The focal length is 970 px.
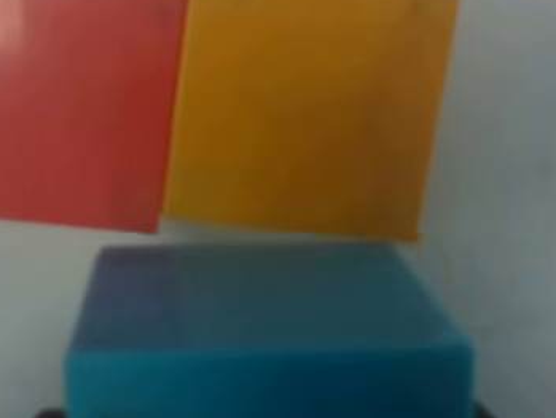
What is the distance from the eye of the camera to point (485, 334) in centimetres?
20.0

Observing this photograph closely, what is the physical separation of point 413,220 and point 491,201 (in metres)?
0.05

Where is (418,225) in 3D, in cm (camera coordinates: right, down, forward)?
(2.1, 0.3, 15.0)

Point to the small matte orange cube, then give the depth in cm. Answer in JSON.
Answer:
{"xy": [309, 96], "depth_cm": 14.4}

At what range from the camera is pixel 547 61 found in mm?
192

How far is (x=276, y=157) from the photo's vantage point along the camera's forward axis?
0.474ft

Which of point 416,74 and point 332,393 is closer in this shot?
point 332,393

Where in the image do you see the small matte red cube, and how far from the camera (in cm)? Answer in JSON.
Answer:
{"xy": [31, 82], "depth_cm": 13.9}

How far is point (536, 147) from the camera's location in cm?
19.5

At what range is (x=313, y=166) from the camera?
14.6 centimetres

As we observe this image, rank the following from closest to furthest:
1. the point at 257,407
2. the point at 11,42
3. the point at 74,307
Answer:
the point at 257,407 → the point at 11,42 → the point at 74,307

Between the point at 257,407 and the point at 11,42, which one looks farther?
the point at 11,42

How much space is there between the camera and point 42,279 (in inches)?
7.21

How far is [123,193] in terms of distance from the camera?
0.14 m

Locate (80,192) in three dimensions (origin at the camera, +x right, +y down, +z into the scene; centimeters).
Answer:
(-2.9, -0.2, 14.2)

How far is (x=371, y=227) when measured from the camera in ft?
0.49
